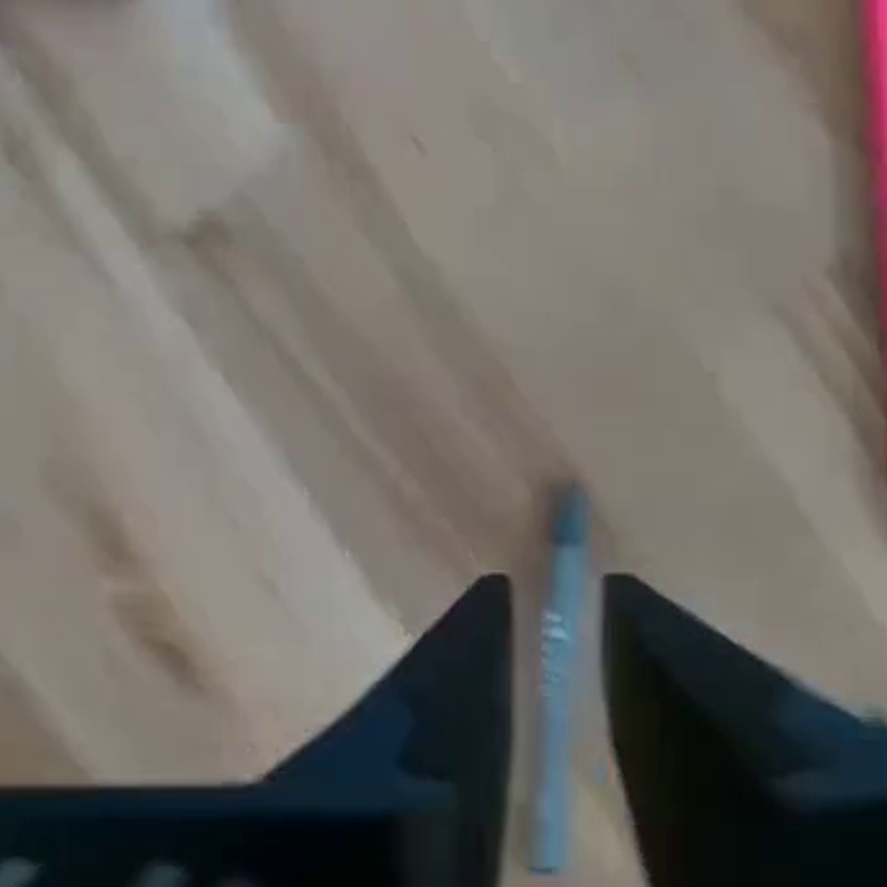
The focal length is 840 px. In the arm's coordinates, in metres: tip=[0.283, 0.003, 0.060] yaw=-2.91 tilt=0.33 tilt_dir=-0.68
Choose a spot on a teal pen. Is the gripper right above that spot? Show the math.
Teal pen: pixel (568, 532)
Going straight down, the gripper lands at: (604, 522)
Offset right in the picture ≈ -0.008 m
Offset up in the picture ≈ -0.002 m
Picture right, in the arm's axes = (cos(yaw), sin(yaw)) = (cos(-2.91), sin(-2.91)) = (-0.973, -0.230)
Picture up, in the arm's axes = (-sin(yaw), cos(yaw)) = (0.230, -0.973)
Move = offset right * picture right + offset up * picture up = -0.008 * (-0.973, -0.230) + (-0.002) * (0.230, -0.973) = (0.007, 0.004) m
Goal = tip + move = (0.283, 0.003) + (0.007, 0.004) = (0.290, 0.007) m
Distance to move = sqrt(0.007^2 + 0.004^2) = 0.008 m
Lined up (within 0.02 m)? 0.008 < 0.02, so yes
